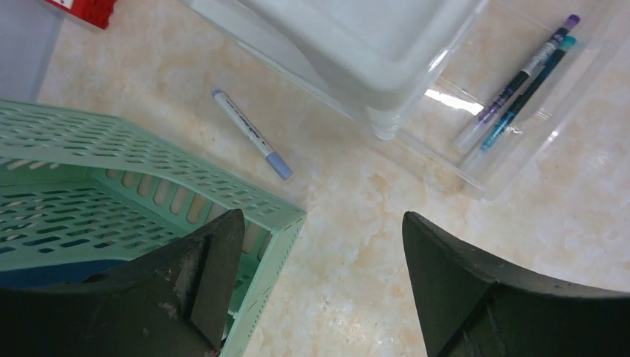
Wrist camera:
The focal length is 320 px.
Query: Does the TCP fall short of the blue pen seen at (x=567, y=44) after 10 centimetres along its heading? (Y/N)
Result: Y
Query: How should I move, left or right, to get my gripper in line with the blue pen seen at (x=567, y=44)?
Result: right
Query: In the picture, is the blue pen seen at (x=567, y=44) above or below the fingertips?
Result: above
